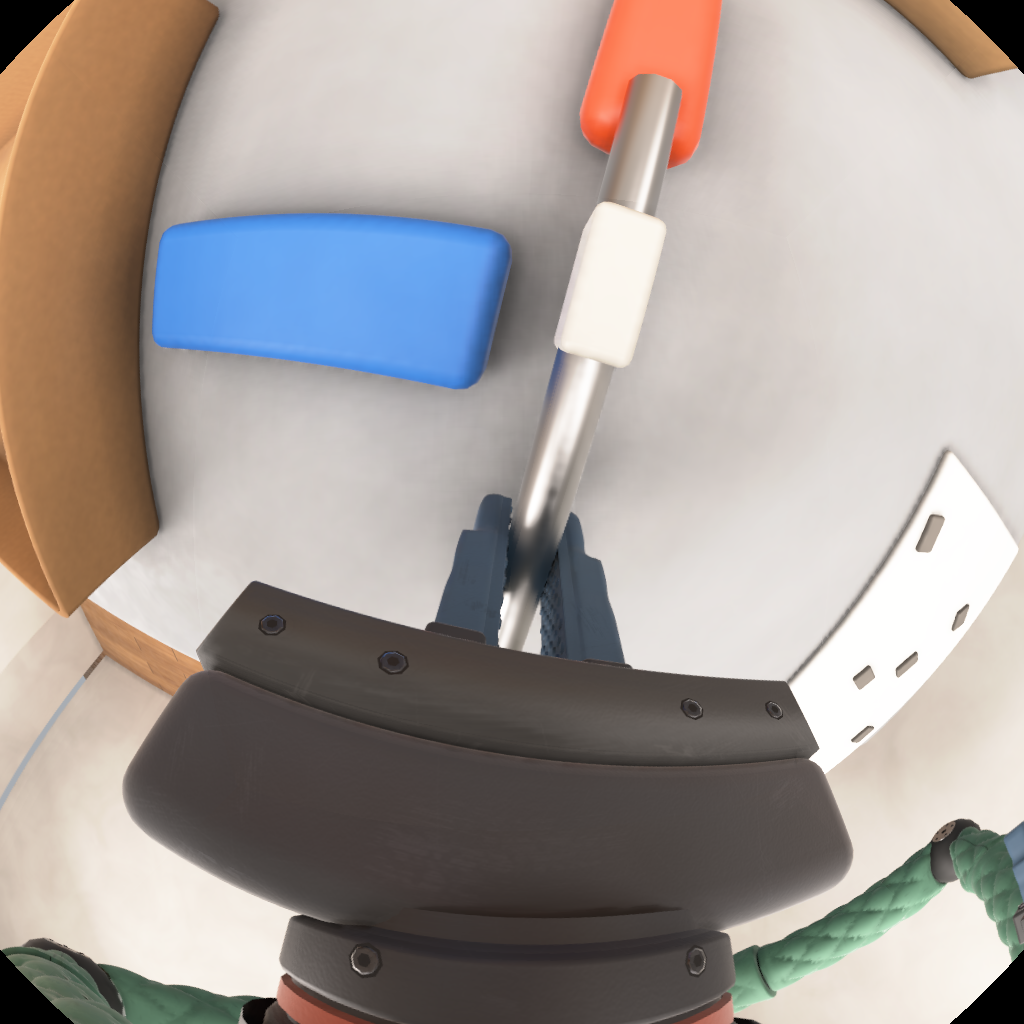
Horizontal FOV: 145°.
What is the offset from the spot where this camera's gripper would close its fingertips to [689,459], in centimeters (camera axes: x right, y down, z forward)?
(6.8, -2.7, 0.4)

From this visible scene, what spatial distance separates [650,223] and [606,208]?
11 millimetres

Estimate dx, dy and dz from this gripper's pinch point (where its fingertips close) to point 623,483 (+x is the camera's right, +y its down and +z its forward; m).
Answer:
(0.041, -0.017, 0.011)

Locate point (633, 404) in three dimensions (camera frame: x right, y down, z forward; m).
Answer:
(0.047, -0.041, 0.148)

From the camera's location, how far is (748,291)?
0.402ft

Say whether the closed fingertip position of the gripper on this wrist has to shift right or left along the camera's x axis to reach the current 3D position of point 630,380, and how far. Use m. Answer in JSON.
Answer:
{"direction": "right", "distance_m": 0.039}

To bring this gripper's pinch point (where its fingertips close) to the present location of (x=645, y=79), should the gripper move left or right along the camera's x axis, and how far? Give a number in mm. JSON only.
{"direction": "right", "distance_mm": 31}

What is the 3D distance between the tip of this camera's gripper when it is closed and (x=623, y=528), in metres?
0.048

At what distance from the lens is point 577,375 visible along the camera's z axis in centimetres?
9.6

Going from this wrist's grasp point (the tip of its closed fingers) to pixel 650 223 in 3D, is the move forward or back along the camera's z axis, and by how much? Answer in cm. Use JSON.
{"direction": "back", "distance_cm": 7.9}

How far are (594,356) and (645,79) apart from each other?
87 mm

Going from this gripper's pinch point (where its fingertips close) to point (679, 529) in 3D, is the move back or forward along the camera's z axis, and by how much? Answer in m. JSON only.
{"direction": "forward", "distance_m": 0.020}

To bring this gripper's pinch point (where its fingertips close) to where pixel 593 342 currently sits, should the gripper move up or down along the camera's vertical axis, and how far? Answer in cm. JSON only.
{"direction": "up", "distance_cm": 4.4}

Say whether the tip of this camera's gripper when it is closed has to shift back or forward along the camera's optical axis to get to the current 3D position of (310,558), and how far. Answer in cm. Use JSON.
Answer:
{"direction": "forward", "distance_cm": 3.7}

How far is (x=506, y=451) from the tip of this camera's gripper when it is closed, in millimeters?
31

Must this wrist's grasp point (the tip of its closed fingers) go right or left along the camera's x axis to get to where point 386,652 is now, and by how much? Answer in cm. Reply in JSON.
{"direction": "left", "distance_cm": 2.5}

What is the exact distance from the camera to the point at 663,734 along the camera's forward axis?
5.4 centimetres

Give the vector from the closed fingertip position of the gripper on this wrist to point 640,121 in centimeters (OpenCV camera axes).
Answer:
(2.8, -10.5, -8.7)

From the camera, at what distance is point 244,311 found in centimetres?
11.0

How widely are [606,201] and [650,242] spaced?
18mm
